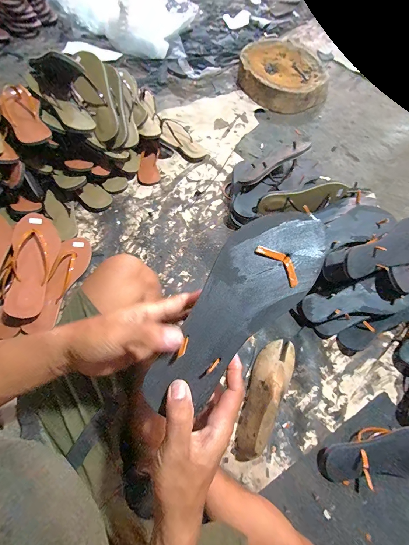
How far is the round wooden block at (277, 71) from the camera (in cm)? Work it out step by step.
Opposite edges: (237, 76), (328, 76)
True span: about 37.6 cm
Span in the image = 328 - 237 = 91 px
Focal length: about 260 px
Distance = focal length * true span / span in the image = 260 * 37.6 / 91 = 107.4 cm
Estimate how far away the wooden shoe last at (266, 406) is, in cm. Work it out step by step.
Opposite edges: (282, 339), (242, 461)
True span: about 26.7 cm
Span in the image = sqrt((282 - 242)^2 + (461 - 339)^2) = 128 px
Distance = focal length * true span / span in the image = 260 * 26.7 / 128 = 54.2 cm
